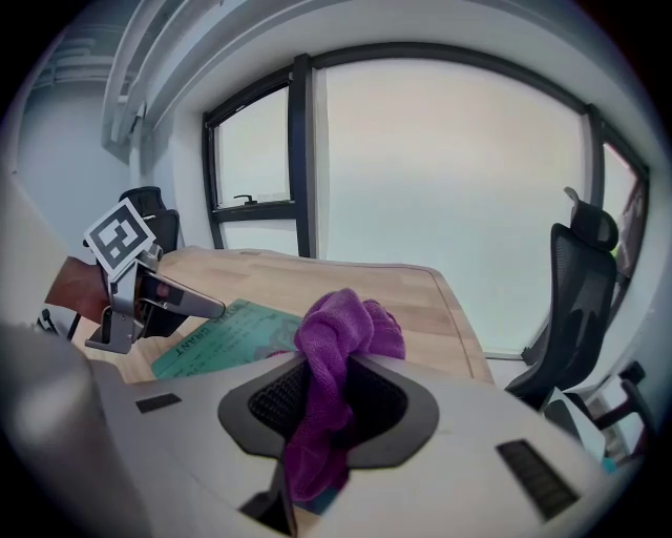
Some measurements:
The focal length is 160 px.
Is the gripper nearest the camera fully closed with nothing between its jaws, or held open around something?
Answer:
Held open around something
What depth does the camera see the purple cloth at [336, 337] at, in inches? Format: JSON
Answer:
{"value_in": 4}
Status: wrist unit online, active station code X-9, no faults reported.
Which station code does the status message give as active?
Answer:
The active station code is X-9.
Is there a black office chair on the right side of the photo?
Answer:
Yes, there is.
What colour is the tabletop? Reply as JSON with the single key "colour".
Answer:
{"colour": "light brown"}
